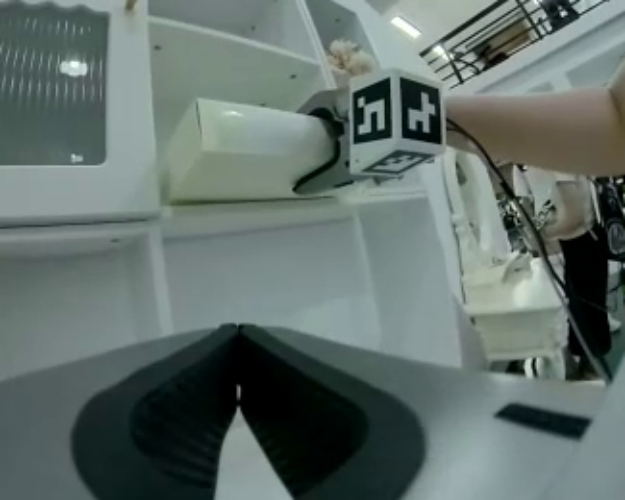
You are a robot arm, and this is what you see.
- how far away is point (235,331) from the box at pixel (243,152)
No need to be exact.
- 20cm.
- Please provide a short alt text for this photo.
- Gripper placing a pale box on white shelving
- Which lies at the greater depth: point (422,275) or the box at pixel (243,152)?
- Point (422,275).
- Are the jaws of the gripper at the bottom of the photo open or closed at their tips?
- The tips of the jaws are closed together.
- nearer the camera? point (268,162) or point (77,272)
- Point (268,162).
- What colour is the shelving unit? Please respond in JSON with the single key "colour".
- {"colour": "white"}
- If you stretched a string from point (214,350) straight to point (77,272), how long would it be? No need to be exact.
- 44cm.
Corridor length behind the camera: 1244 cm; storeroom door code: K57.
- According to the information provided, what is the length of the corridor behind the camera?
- 1244 cm
